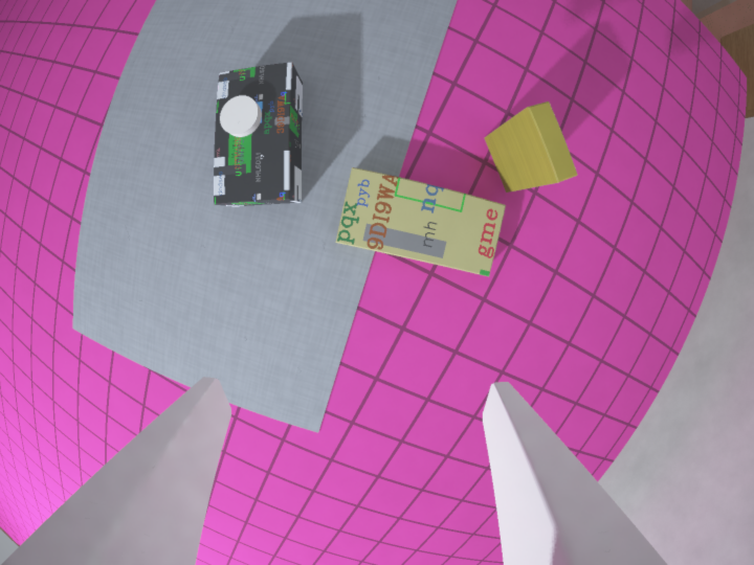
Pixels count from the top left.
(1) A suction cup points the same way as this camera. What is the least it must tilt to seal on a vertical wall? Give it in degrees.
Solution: 80°.
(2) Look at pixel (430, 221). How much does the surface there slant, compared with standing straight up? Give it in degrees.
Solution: 90°.
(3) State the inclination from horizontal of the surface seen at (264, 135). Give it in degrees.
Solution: 0°.
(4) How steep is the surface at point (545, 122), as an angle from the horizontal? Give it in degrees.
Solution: 0°.
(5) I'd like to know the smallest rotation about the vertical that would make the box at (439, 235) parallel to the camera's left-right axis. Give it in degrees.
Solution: 12°.
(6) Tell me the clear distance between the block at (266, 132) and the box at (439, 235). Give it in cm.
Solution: 3.0 centimeters.
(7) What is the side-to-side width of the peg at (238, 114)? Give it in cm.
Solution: 2.5 centimeters.
